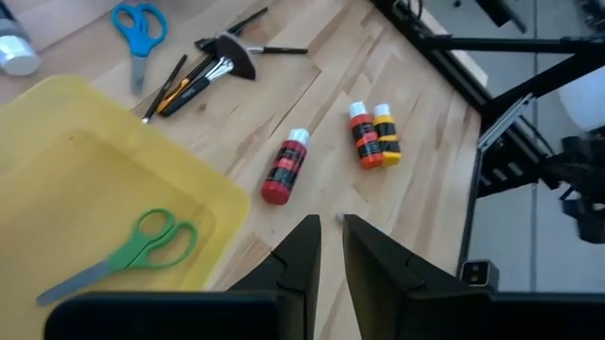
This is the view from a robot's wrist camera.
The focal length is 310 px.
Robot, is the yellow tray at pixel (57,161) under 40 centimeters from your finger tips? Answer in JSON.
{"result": true}
